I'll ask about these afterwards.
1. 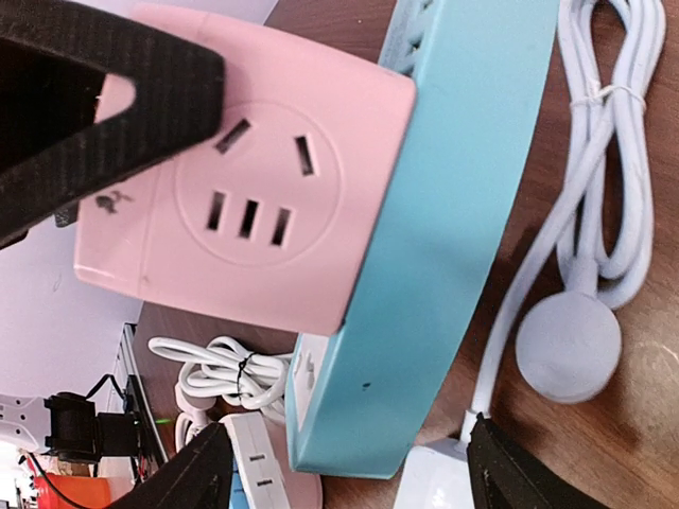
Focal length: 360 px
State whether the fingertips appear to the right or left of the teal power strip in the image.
Left

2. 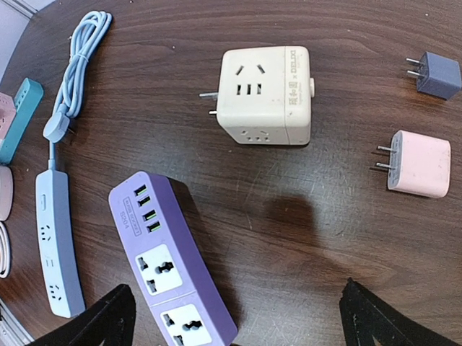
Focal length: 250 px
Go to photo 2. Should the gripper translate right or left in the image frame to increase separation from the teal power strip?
Right

